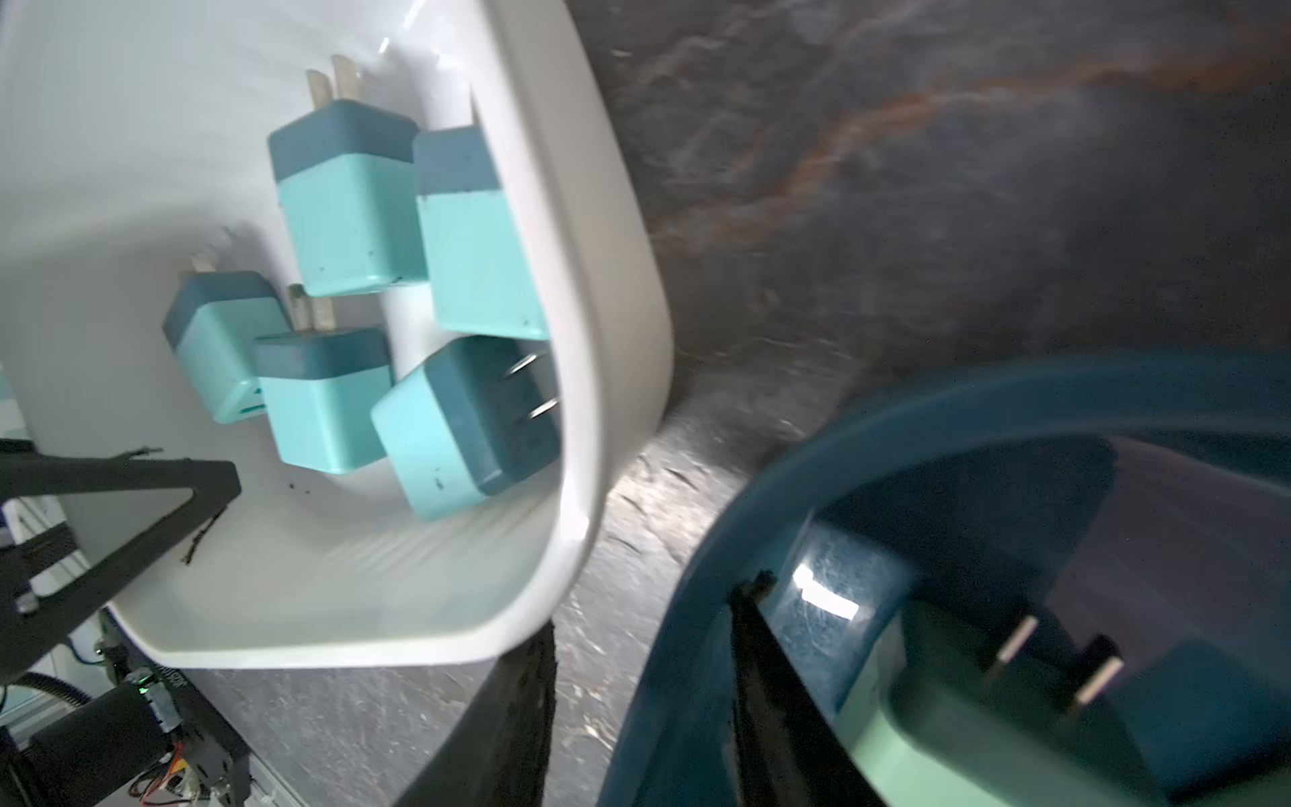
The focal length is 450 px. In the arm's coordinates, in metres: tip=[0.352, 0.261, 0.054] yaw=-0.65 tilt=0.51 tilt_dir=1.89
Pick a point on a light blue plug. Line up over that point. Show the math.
Light blue plug: pixel (486, 298)
Spot straight below the gripper: (700, 556)
Offset right in the image ~ -0.045 m
Offset up in the image ~ 0.069 m
Image right, in the arm's axes = (cos(yaw), sin(yaw)) = (cos(-0.65), sin(-0.65)) = (0.796, -0.605)
Image up, in the arm's axes = (-sin(yaw), cos(yaw)) = (0.605, 0.796)
Move = offset right * image right + offset up * image up = -0.045 * (0.796, -0.605) + 0.069 * (0.605, 0.796) = (0.006, 0.082) m
Target = tip + move = (0.352, 0.261) + (0.006, 0.082) = (0.358, 0.343) m
Length of the move = sqrt(0.006**2 + 0.082**2) = 0.082 m
Already lined up (within 0.02 m)? 0.082 >= 0.02, so no
